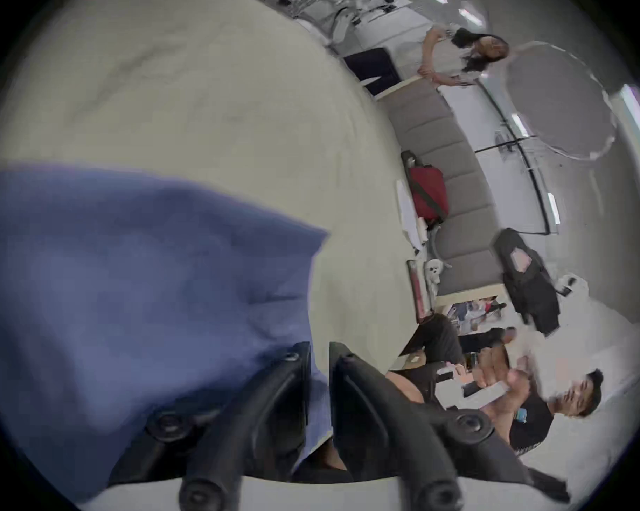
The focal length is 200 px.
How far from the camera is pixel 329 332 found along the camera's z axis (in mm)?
190

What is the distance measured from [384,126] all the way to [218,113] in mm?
874

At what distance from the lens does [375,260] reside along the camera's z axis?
0.31m

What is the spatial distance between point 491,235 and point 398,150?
1.812 ft

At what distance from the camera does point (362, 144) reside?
1.335 ft

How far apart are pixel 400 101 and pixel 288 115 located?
102.4cm

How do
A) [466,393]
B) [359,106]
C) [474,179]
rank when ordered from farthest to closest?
[474,179]
[359,106]
[466,393]

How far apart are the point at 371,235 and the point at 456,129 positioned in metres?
0.85

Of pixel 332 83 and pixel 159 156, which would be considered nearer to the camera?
pixel 159 156

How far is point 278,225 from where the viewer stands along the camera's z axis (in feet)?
0.53

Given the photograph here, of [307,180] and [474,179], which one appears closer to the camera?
[307,180]

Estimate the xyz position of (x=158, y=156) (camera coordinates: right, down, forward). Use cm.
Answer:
(-10.4, -6.4, 9.0)

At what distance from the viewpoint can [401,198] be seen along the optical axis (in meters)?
0.56

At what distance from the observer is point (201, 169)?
115mm

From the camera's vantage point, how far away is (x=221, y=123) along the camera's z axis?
5.16 inches

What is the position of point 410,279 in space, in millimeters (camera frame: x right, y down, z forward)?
(226, 60, 463)

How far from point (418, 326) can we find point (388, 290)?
0.22 m

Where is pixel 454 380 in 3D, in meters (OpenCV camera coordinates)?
(0.181, 0.168, 0.192)

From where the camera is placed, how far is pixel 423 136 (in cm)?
76.2

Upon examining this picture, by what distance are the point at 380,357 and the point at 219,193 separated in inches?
11.44

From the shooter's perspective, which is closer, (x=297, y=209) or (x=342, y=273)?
(x=297, y=209)

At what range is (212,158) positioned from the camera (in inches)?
4.83

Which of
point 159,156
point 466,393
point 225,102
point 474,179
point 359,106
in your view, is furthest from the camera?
point 474,179
